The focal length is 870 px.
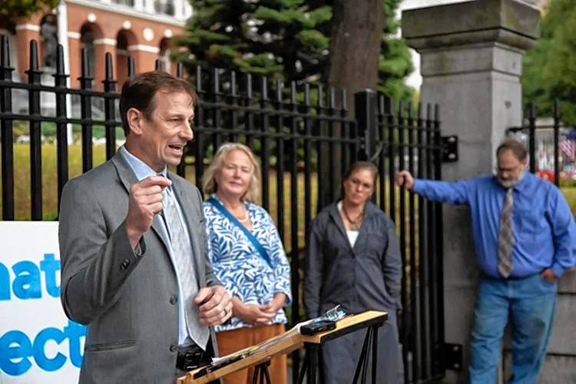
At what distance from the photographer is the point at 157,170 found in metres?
2.88

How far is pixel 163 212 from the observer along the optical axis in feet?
9.61

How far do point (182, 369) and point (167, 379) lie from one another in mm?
69

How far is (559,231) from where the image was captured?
20.4ft

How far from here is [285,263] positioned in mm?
4820

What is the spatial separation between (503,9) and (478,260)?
77.9 inches

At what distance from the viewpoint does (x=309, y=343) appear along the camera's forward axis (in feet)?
8.75

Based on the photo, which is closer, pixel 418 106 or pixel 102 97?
pixel 102 97

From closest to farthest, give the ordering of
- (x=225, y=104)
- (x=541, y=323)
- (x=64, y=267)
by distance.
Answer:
(x=64, y=267), (x=225, y=104), (x=541, y=323)

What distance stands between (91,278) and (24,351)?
52.0 inches

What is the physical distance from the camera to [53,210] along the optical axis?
38.1 feet

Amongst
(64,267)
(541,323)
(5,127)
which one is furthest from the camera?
(541,323)

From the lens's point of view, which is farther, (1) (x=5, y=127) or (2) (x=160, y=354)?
(1) (x=5, y=127)

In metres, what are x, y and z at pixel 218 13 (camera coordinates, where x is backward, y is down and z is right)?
(-19.02, -3.92, -1.53)

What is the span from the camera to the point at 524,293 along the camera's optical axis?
624 cm

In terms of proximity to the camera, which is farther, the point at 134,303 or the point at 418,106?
the point at 418,106

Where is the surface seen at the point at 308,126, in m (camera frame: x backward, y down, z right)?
(-5.73, -0.43, 0.13)

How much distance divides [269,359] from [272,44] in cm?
1691

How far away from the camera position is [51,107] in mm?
30734

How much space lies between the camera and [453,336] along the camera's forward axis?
7059 mm

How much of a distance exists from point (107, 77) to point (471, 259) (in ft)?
11.8

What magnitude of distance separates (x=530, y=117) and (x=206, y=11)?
13.4 meters

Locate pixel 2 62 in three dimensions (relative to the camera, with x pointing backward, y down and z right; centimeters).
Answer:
(-402, -60, -132)
